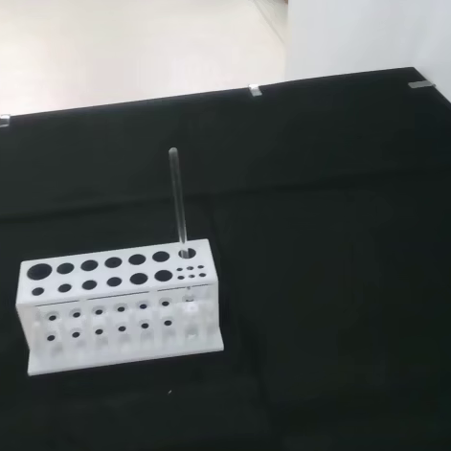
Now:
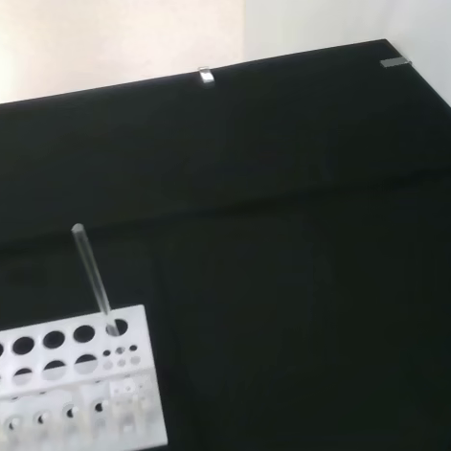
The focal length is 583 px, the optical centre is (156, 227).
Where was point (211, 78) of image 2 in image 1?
[259, 93]
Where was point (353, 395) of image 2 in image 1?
[378, 323]
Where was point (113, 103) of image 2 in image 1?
[175, 109]
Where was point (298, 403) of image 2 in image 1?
[332, 327]
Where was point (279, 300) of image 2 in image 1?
[317, 255]
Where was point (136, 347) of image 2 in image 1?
[203, 266]
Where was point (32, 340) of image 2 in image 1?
[119, 259]
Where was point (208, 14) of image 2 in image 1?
[249, 63]
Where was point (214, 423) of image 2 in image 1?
[262, 338]
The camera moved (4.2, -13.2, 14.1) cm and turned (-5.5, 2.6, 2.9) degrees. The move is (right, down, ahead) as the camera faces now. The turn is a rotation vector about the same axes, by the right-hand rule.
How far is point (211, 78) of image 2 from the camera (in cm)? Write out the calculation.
In image 1: (259, 93)
Lens distortion: small
With the camera's turn undone = (259, 93) rotated by (5.5, -2.6, -2.9) degrees = (226, 29)
Parallax in y = 29 - 78 = -49 px
Pixels from centre = 29 - 227 = -198 px
Depth = (focal length * move down - pixels from centre * move ahead) / parallax = (583 * (-13.2) - (-198) * 14.1) / (-49) = (-7695.6 - (-2791.8)) / (-49) = -4903.8 / (-49) = 100.1 cm
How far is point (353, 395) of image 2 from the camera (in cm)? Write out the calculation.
In image 1: (378, 323)
Lens distortion: small
With the camera's turn undone = (378, 323) rotated by (5.5, -2.6, -2.9) degrees = (349, 255)
Parallax in y = 255 - 395 = -140 px
Pixels from centre = 255 - 227 = 28 px
Depth = (focal length * move down - pixels from centre * move ahead) / parallax = (583 * (-13.2) - 28 * 14.1) / (-140) = (-7695.6 - 394.8) / (-140) = -8090.4 / (-140) = 57.8 cm
